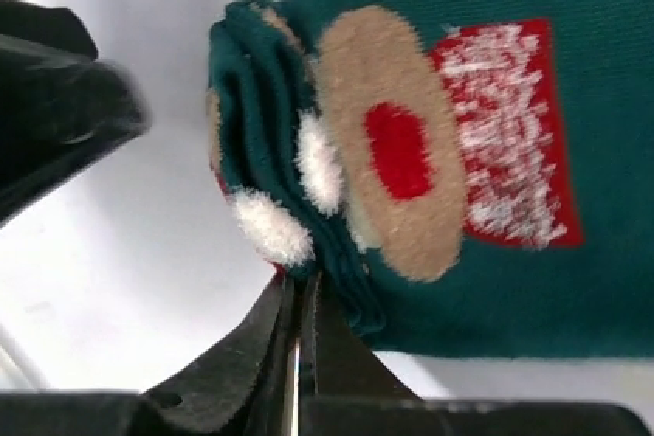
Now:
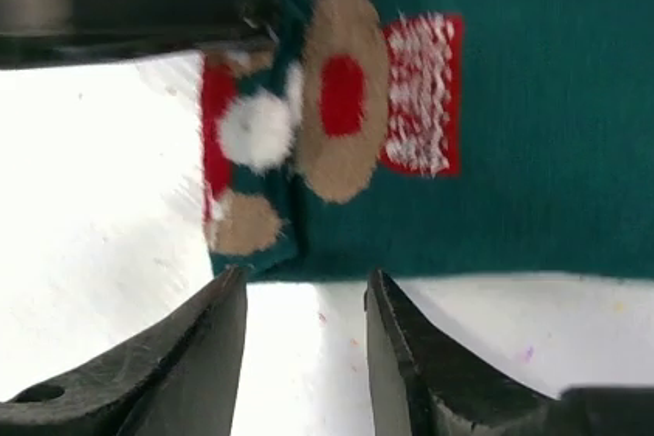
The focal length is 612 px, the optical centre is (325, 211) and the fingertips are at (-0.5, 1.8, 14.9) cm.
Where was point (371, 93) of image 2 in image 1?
[433, 144]
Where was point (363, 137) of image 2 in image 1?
[437, 200]
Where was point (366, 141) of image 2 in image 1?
[443, 206]
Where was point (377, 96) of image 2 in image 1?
[443, 147]
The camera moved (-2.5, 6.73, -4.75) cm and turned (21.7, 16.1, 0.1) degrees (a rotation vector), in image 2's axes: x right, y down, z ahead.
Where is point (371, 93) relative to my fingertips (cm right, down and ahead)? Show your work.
In image 1: (433, 144)
Lens distortion: small
Without the rotation = (433, 144) rotated by (-21.7, -16.1, -0.1) degrees = (258, 381)
Parallax in y = 381 - 93 = 288 px
Pixels from centre = 381 - 211 = 170 px
Depth = (focal length * move down - pixels from centre * move ahead) / parallax = (612 * 6.73 - 170 * (-4.75)) / 288 = (4118.76 - (-807.5)) / 288 = 4926.26 / 288 = 17.1 cm
Right of the camera = (x - centre x) * depth / focal length = (371 - 325) * 17.1 / 612 = 1.3 cm
Down from the camera = (y - centre y) * depth / focal length = (93 - 211) * 17.1 / 612 = -3.3 cm
Offset = (right, down, depth) - fingertips = (1.3, -3.3, 17.1) - (-0.5, 1.8, 14.9) = (1.8, -5.1, 2.2) cm
Between the fingers? no
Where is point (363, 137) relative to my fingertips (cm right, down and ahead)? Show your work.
In image 1: (437, 200)
Lens distortion: small
Without the rotation = (437, 200) rotated by (-21.7, -16.1, -0.1) degrees = (263, 442)
Parallax in y = 442 - 137 = 305 px
Pixels from centre = 442 - 211 = 231 px
Depth = (focal length * move down - pixels from centre * move ahead) / parallax = (612 * 6.73 - 231 * (-4.75)) / 305 = (4118.76 - (-1097.25)) / 305 = 5216.01 / 305 = 17.1 cm
Right of the camera = (x - centre x) * depth / focal length = (363 - 325) * 17.1 / 612 = 1.1 cm
Down from the camera = (y - centre y) * depth / focal length = (137 - 211) * 17.1 / 612 = -2.1 cm
Offset = (right, down, depth) - fingertips = (1.1, -2.1, 17.1) - (-0.5, 1.8, 14.9) = (1.6, -3.9, 2.2) cm
Between the fingers? no
